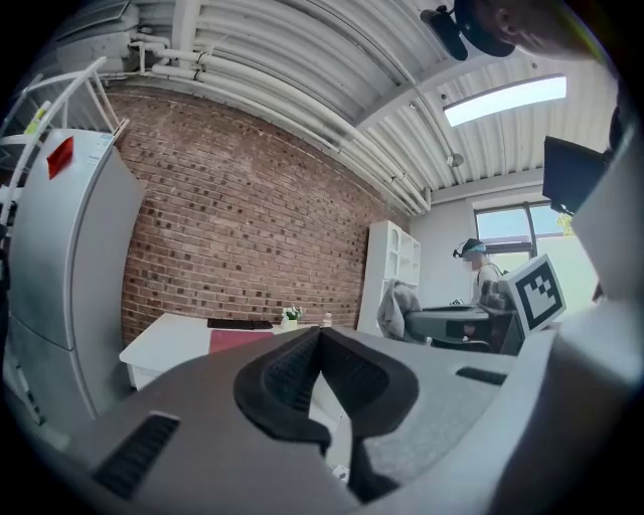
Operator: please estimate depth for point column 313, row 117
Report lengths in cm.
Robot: 121.4
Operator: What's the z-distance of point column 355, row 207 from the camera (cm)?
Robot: 178.8
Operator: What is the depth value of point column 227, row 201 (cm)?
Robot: 98.4
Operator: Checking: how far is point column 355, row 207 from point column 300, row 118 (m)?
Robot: 1.140
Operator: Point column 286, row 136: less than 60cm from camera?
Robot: no
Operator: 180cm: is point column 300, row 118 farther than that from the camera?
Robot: no
